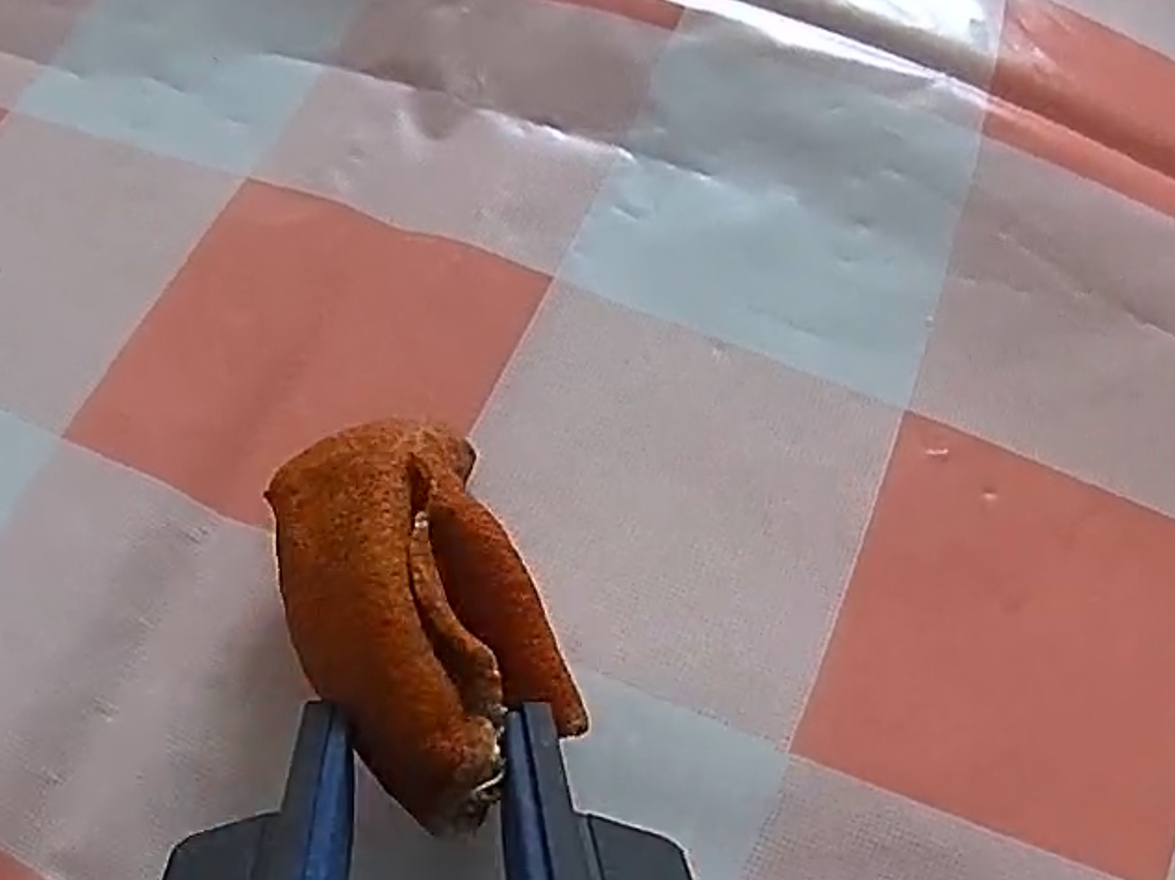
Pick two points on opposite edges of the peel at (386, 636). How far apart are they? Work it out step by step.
True span ≈ 2.6 cm
Opposite edges: (303, 675), (528, 571)
Apparent span = √((528 - 303)² + (675 - 571)²) = 248 px
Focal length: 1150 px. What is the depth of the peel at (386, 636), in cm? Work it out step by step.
Depth = focal length × true span / apparent span = 1150 × 2.6 / 248 = 12.1 cm
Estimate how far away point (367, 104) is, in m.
0.19
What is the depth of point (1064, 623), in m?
0.14
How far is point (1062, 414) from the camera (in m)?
0.15
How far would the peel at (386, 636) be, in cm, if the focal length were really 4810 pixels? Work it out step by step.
Depth = focal length × true span / apparent span = 4810 × 2.6 / 248 = 50.4 cm
